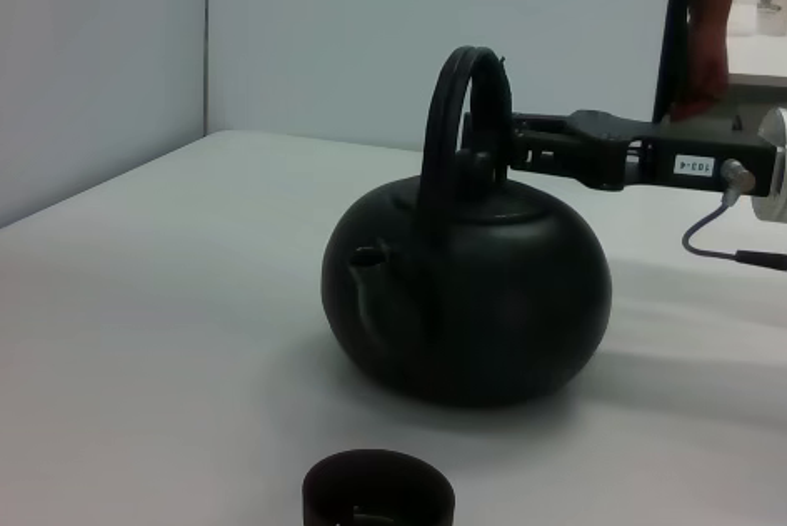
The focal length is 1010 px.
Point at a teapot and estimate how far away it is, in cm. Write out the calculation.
Pixel: (467, 281)
Opposite edges: (327, 318), (551, 196)
Apparent size = sqrt((551 - 327)^2 + (318 - 196)^2) = 255 px
Physical size ≈ 11.6 cm
Distance = focal length * physical size / apparent size = 1010 * 11.6 / 255 = 45.9 cm
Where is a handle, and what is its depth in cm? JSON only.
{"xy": [474, 64], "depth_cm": 44.6}
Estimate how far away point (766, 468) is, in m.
0.417
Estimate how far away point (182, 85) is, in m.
0.917
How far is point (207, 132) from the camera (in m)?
0.986
